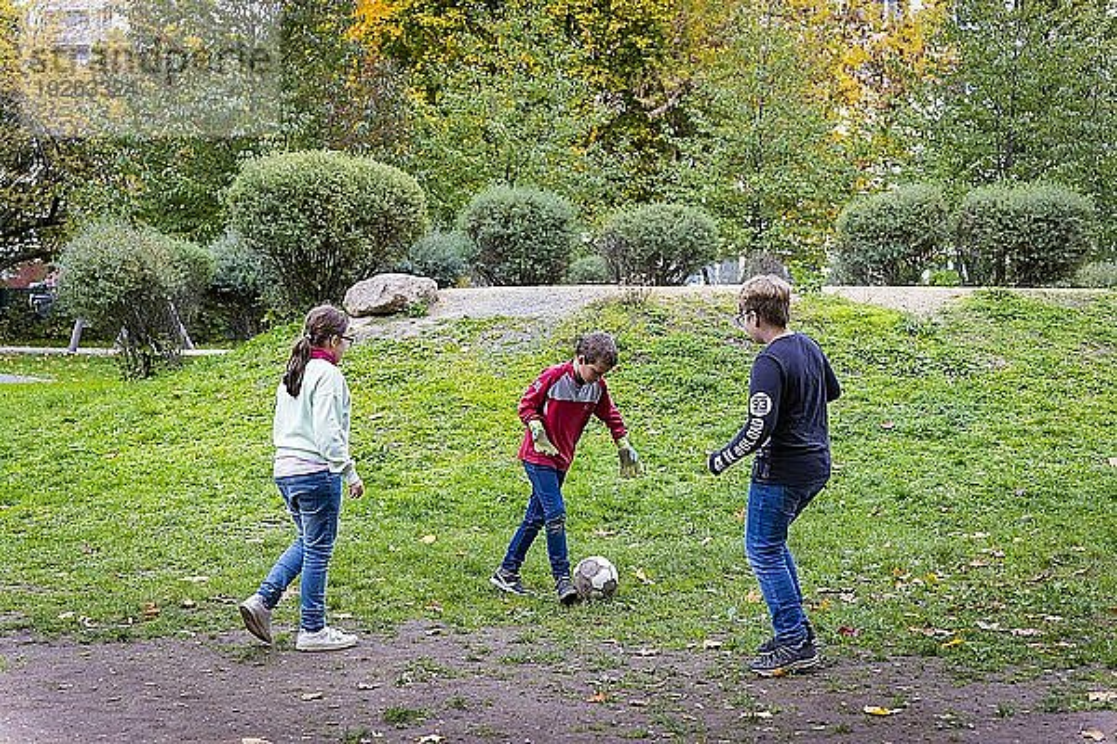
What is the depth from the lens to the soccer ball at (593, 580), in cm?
742.6
